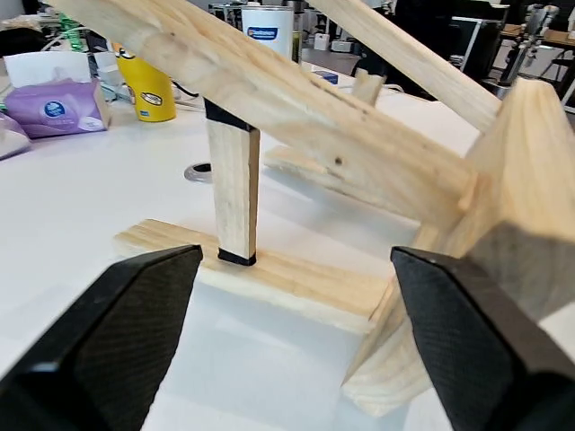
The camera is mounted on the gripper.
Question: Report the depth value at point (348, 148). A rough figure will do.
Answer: 93 mm.

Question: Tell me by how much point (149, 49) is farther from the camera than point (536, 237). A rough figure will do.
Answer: 46 mm.

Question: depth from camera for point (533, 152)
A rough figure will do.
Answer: 94 mm.

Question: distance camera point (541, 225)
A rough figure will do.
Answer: 65 mm.

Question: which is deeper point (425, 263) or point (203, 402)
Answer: Point (203, 402).

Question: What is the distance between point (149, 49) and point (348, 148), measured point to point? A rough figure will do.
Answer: 91 mm.

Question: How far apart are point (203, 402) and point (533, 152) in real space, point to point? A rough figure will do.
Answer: 189 mm.

